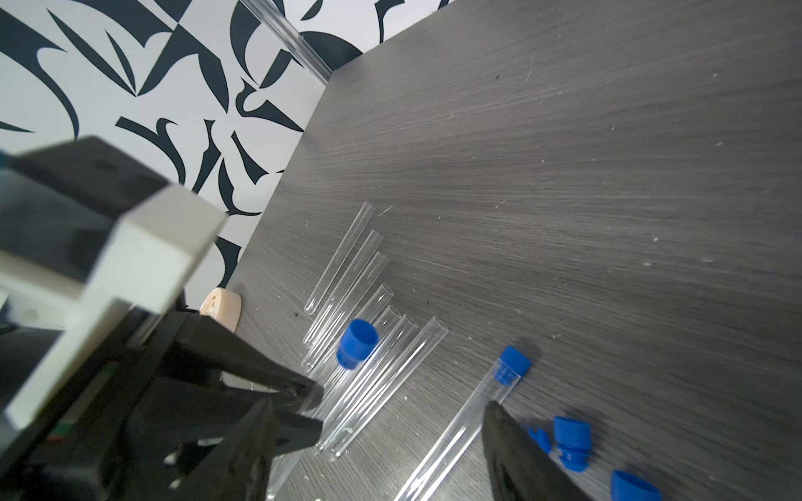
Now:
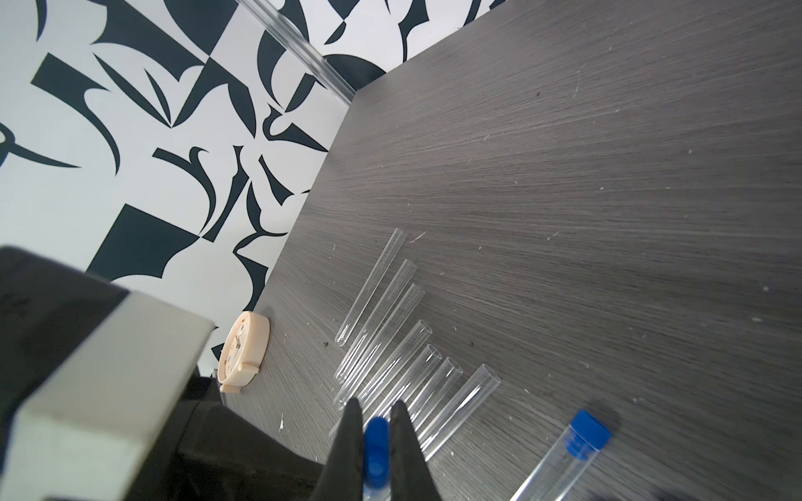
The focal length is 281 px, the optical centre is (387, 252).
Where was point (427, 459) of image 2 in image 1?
[383, 404]
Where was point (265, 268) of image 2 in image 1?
[237, 247]
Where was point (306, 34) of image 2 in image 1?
[282, 8]
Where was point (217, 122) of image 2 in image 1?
[186, 94]
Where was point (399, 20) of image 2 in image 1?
[375, 1]
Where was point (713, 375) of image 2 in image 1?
[611, 310]
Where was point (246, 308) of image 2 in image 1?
[218, 286]
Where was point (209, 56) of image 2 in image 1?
[178, 23]
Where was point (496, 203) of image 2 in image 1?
[455, 177]
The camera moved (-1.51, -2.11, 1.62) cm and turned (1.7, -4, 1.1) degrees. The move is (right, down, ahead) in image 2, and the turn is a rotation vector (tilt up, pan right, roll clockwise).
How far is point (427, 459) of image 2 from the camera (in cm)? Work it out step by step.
Same point in image 1: (383, 404)
Lens distortion: small, but non-square pixels can throw off triangulation
Depth ~ 21.5 cm
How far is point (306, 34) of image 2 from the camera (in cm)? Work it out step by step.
Same point in image 1: (282, 8)
Lens distortion: small, but non-square pixels can throw off triangulation
Depth ~ 65.2 cm
